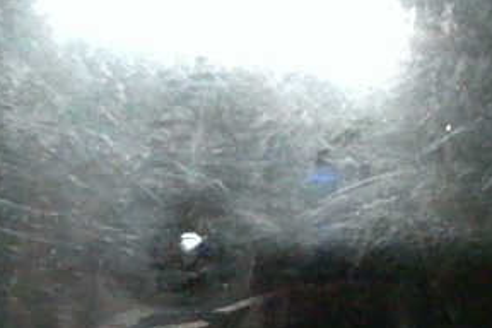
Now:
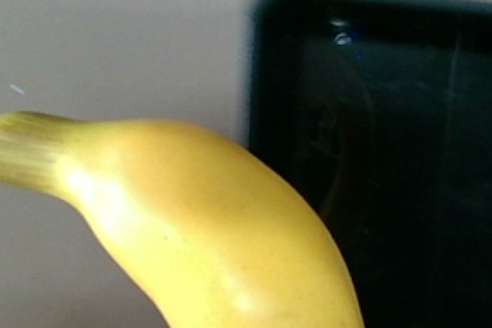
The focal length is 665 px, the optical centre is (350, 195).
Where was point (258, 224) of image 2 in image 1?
out of view
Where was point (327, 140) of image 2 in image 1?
out of view
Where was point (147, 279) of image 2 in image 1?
out of view
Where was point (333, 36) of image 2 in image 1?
out of view
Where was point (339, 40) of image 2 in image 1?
out of view
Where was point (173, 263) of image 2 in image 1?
out of view
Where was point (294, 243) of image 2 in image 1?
out of view
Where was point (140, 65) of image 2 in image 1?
out of view
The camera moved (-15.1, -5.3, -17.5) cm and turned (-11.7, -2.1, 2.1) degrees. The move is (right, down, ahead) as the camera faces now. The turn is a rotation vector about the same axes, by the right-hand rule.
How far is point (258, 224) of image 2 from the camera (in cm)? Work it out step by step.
Match in image 1: out of view, so can't triangulate
Depth by eye ≈ 12.5 cm
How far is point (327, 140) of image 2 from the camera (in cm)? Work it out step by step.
Match in image 1: out of view, so can't triangulate
Depth by eye ≈ 31.8 cm
